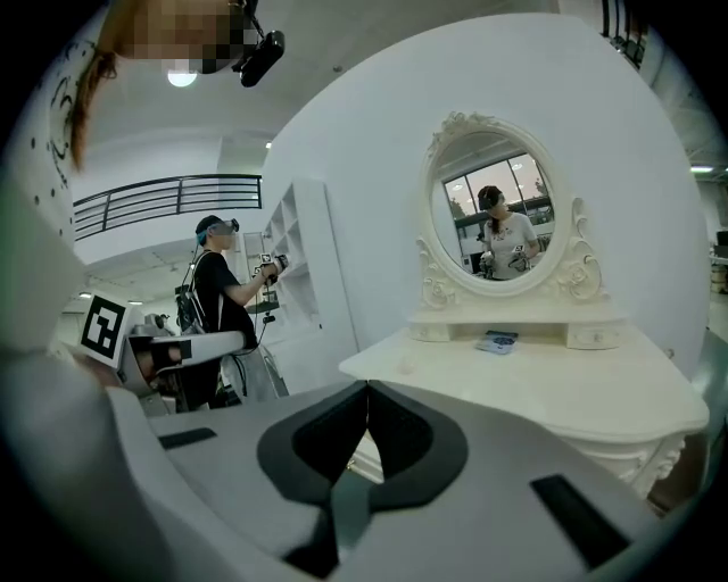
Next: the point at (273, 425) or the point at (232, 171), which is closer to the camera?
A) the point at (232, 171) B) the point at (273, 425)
B
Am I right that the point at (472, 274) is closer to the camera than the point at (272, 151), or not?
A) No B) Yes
B
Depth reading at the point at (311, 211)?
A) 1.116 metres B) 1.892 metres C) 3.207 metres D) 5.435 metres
A
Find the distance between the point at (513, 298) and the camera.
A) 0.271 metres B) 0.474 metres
B
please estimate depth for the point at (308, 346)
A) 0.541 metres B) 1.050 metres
B
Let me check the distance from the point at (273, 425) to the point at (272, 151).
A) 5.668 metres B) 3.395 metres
B
